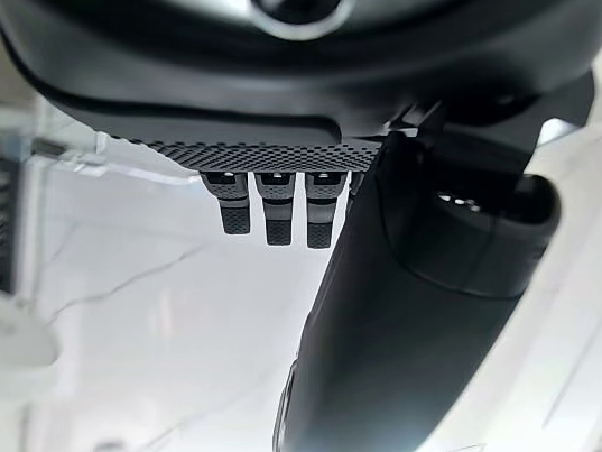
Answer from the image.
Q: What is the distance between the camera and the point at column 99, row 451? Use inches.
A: 32.6 inches
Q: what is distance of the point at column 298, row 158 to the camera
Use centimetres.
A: 10.0 centimetres
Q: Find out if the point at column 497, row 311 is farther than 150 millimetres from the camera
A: no
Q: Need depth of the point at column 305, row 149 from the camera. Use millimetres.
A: 89 millimetres
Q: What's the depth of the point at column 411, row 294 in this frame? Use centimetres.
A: 6.9 centimetres
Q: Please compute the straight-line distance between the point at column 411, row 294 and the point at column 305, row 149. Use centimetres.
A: 4.5 centimetres
